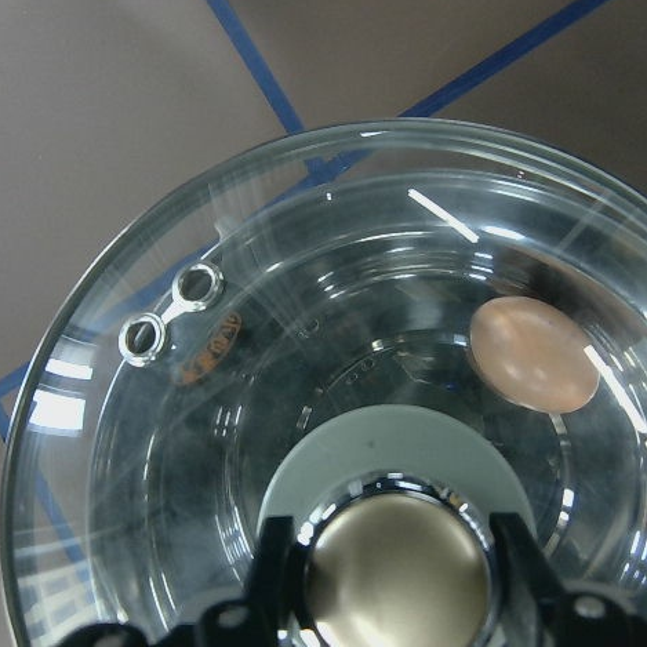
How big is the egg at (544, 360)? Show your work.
Actual size ≈ 5.5 cm
Endpoints: (471, 323), (596, 386)
Size in pixels = sqrt((596 - 471)^2 + (386 - 323)^2) = 140 px
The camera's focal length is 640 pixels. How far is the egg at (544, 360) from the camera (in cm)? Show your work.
Distance from the camera = focal length * actual size / size in pixels = 640 * 5.5 / 140 = 25.1 cm
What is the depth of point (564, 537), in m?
0.27
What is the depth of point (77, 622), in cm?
21.0
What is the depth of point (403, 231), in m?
0.23
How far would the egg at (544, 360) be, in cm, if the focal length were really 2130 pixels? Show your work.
Distance from the camera = focal length * actual size / size in pixels = 2130 * 5.5 / 140 = 83.7 cm
